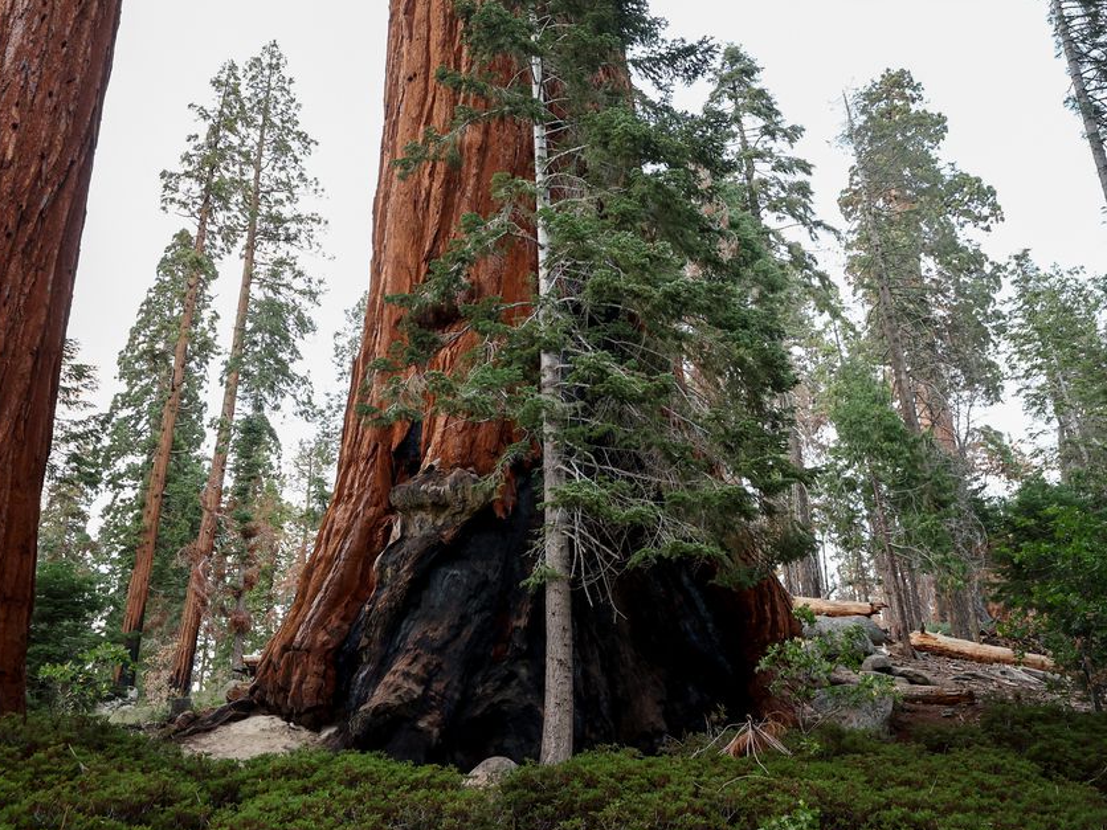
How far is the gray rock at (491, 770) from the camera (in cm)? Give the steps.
Opposite edges: (470, 787), (508, 758)
Real span ~ 34.1 cm
Span in pixels = sqrt((508 - 470)**2 + (787 - 758)**2) = 48 px
Focal length ~ 740 px
Distance from the camera = focal length * real span / span in pixels = 740 * 34.1 / 48 = 525.7 cm
